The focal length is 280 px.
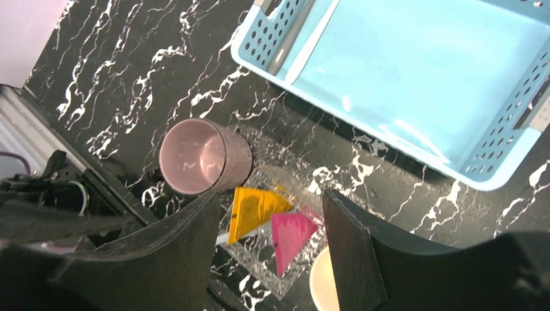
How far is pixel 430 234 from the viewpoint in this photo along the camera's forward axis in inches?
12.53

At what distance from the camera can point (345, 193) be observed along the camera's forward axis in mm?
350

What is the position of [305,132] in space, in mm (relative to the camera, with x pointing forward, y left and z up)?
(370, -39, 34)

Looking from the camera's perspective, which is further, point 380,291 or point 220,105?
point 220,105

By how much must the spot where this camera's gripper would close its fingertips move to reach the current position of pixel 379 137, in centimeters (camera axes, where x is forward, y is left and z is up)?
(11.4, -10.5, 3.8)

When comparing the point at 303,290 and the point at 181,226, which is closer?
the point at 181,226

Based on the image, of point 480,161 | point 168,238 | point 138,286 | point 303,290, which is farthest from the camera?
point 303,290

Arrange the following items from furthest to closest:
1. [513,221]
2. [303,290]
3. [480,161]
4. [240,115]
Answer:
[240,115] > [303,290] > [513,221] > [480,161]

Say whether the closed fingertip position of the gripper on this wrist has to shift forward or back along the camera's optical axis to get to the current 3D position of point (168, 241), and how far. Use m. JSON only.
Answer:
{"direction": "back", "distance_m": 0.069}

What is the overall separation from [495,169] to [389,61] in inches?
6.75

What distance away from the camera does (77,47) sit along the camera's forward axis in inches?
20.04

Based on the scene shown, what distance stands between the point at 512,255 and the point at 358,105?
33.0cm

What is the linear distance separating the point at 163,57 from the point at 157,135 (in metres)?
0.125

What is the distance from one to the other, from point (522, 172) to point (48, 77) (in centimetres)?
75.0

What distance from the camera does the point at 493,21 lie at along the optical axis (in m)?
0.310

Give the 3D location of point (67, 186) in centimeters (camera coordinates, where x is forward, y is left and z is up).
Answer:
(44.2, 33.1, -4.4)

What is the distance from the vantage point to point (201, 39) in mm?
428

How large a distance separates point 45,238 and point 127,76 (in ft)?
1.214

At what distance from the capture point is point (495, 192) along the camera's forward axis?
11.88 inches

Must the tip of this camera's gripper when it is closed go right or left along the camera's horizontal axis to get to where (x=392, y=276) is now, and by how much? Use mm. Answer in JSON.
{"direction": "right", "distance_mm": 35}

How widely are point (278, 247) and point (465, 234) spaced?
0.744 ft

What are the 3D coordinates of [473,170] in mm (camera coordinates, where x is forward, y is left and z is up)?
(278, -197, -12)

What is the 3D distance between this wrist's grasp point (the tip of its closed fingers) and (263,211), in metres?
0.122

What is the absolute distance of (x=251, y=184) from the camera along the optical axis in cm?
29.5

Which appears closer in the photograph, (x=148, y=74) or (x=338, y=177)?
(x=338, y=177)

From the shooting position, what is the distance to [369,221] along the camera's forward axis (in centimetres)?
9.5

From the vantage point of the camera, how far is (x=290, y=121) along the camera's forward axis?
37.7 centimetres
